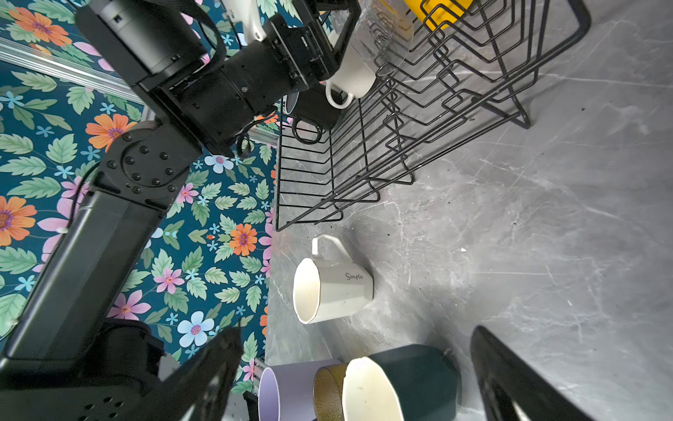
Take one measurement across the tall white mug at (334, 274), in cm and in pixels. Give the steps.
True size ≈ 11.4 cm
Edges: (294, 283), (364, 269)
Apparent size = √((364 - 294)² + (283 - 269)²) = 71 px
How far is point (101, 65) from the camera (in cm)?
63.2
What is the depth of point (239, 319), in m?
0.76
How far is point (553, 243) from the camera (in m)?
0.22
